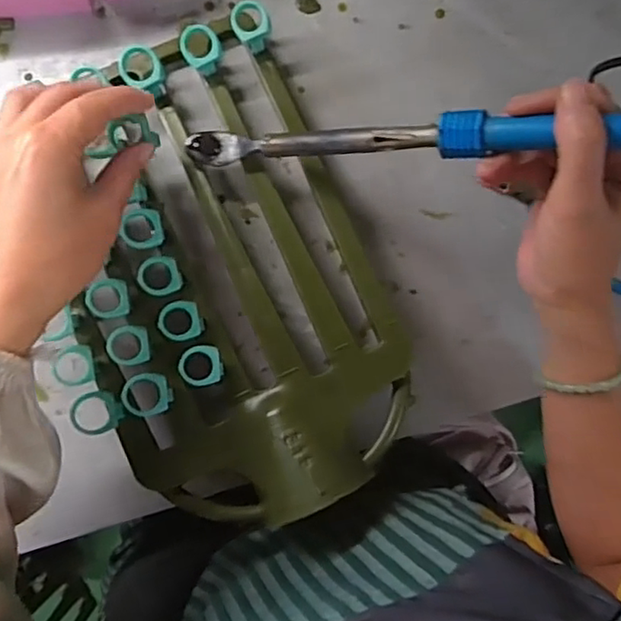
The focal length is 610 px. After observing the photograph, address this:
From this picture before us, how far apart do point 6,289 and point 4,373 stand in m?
0.041

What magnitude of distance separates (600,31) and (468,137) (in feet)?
0.775

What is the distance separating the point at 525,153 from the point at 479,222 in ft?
0.375

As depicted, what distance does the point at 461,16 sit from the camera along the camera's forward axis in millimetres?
469

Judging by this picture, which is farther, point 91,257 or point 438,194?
point 438,194

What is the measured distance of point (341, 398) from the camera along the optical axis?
1.333 feet

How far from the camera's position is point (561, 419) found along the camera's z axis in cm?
39.3

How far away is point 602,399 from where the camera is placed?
364 millimetres

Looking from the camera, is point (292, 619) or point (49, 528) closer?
point (292, 619)

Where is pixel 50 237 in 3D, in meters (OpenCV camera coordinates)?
(-0.131, -0.037, 0.319)

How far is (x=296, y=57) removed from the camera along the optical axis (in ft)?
1.510

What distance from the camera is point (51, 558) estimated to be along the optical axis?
3.605ft

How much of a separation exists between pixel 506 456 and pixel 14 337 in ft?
1.525

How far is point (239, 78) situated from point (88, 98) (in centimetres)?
14.9

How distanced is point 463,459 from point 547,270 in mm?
290

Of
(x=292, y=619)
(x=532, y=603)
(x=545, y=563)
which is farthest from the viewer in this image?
(x=292, y=619)

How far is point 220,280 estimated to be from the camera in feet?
1.463

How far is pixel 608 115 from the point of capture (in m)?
0.301

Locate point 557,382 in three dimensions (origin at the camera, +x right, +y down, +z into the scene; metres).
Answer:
(0.156, 0.046, 0.376)

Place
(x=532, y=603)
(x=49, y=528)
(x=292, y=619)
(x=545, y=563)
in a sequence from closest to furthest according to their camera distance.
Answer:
(x=532, y=603), (x=545, y=563), (x=292, y=619), (x=49, y=528)

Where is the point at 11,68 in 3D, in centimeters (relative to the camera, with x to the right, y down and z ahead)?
(-21.0, -16.9, 44.9)

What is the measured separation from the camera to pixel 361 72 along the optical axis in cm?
46.3

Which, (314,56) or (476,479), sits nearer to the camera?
(314,56)
